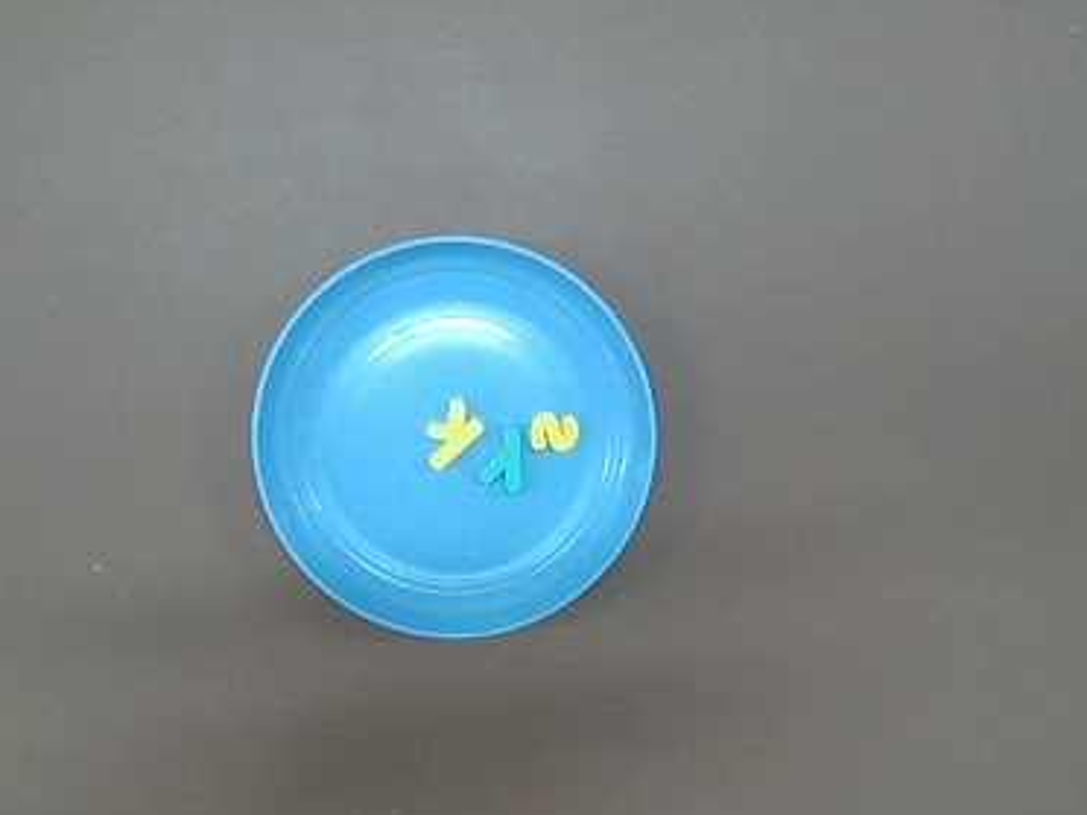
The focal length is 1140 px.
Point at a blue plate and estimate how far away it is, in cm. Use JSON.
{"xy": [375, 536], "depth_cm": 57.9}
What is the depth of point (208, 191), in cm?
55.6
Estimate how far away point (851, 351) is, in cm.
57.8
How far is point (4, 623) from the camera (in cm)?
58.9
